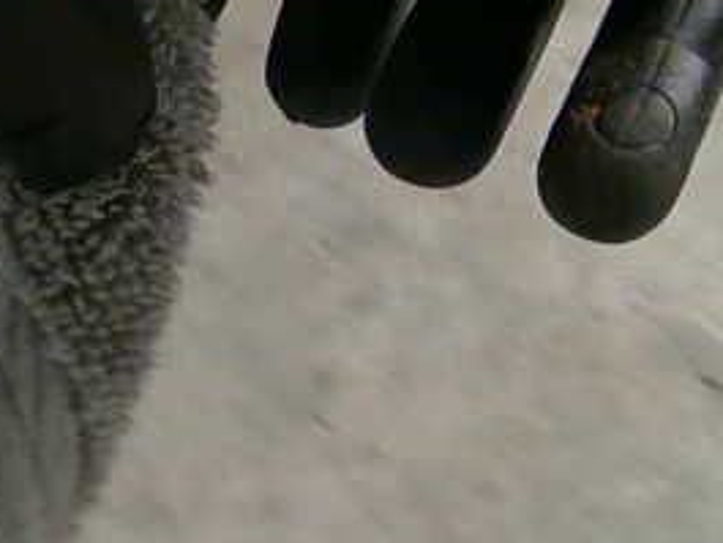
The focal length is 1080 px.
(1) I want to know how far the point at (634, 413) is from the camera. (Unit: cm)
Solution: approximately 55.3 centimeters
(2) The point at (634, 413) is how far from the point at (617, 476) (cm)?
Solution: approximately 3.2 centimeters
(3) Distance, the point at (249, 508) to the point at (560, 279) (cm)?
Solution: approximately 19.9 centimeters
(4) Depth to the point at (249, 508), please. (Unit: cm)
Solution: approximately 55.8 centimeters
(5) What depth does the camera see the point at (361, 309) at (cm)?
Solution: approximately 57.2 centimeters
